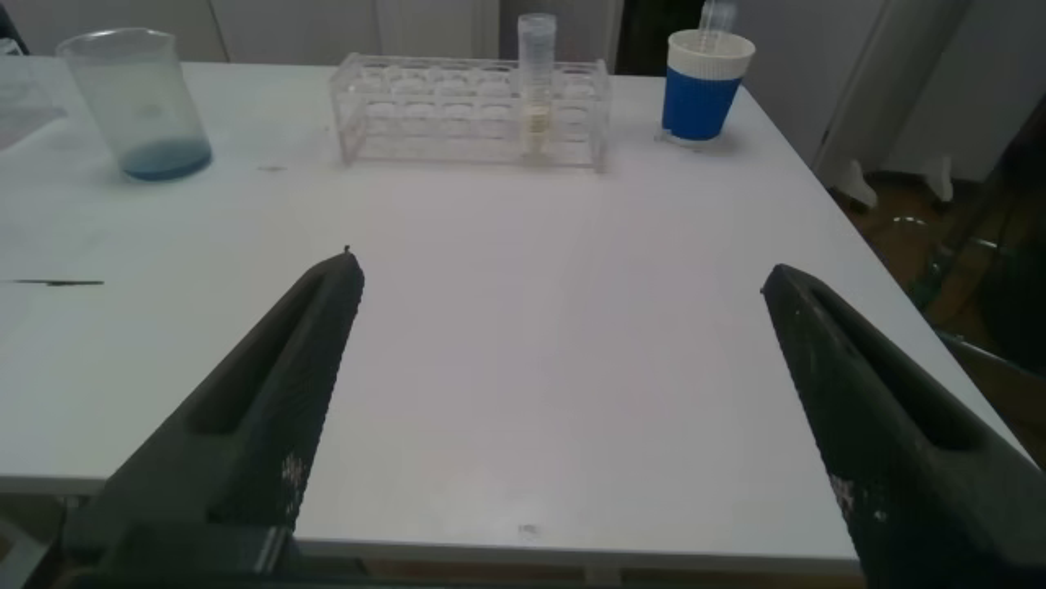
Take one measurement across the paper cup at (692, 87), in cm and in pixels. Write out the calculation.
True size ≈ 6.4 cm
Endpoints: (666, 85), (736, 91)
Apparent size = √((736 - 666)² + (91 - 85)²) = 70 px
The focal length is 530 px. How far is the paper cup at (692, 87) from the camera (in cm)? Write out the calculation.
Distance = focal length · true size / apparent size = 530 · 6.4 / 70 = 48.5 cm
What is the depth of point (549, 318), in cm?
34.1
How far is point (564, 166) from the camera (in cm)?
48.5
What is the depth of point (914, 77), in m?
1.584
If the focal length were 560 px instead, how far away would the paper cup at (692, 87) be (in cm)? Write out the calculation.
Distance = focal length · true size / apparent size = 560 · 6.4 / 70 = 51.2 cm
